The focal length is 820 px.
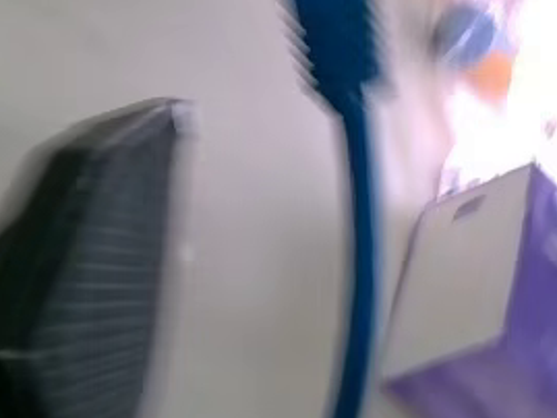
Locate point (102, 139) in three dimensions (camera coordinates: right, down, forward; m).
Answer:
(-0.019, -0.008, 0.090)

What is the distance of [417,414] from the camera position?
0.327 meters

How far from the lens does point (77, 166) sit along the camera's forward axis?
8.0 cm

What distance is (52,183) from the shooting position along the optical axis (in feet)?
0.252

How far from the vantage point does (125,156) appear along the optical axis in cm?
8.9

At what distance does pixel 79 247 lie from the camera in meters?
0.069

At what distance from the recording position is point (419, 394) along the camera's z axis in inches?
12.43

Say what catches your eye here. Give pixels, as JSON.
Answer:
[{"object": "cable", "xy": [359, 199]}]

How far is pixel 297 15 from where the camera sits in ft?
0.311

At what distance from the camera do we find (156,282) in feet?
0.317
